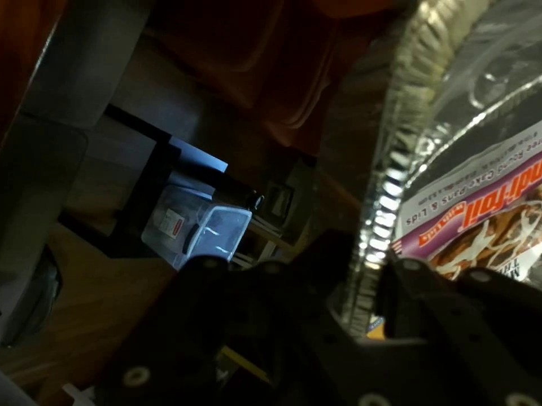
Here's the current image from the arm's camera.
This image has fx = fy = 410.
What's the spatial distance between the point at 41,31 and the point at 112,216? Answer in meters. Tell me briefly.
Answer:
Somewhere around 1.85 metres.
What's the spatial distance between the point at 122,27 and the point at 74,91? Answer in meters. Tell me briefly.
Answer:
Somewhere around 0.23 metres.
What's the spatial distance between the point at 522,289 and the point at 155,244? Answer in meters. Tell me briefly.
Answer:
Somewhere around 1.65 metres.
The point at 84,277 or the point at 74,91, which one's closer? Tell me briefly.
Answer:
the point at 74,91
